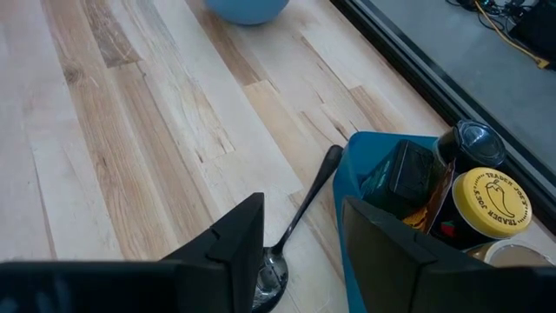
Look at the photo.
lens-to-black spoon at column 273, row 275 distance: 0.229 m
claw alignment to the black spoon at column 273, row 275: 0.014 m left, 0.113 m down
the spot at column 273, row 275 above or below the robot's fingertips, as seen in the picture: below
